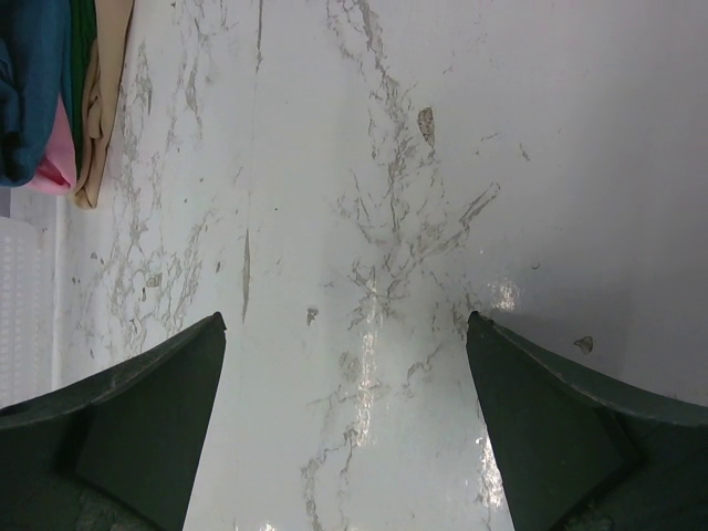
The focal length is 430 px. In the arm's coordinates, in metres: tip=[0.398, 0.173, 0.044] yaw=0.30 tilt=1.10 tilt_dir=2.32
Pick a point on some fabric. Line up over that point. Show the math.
Fabric: pixel (102, 85)
Where the gripper would land: (400, 321)
Offset right in the image ≈ -0.285 m
Offset up in the image ≈ 0.186 m
Image right, in the arm's axes = (cos(yaw), sin(yaw)) = (cos(0.30), sin(0.30)) = (0.955, 0.296)
Image up, in the arm's axes = (-sin(yaw), cos(yaw)) = (-0.296, 0.955)
Move = offset right × image right + offset up × image up = -0.285 × (0.955, 0.296) + 0.186 × (-0.296, 0.955) = (-0.327, 0.093) m
New position = tip + move = (0.398, 0.173) + (-0.327, 0.093) = (0.071, 0.266) m
Distance to move = √((-0.327)² + 0.093²) = 0.340 m
Lined up before moving (within 0.02 m)? 0.340 ≥ 0.02, so no
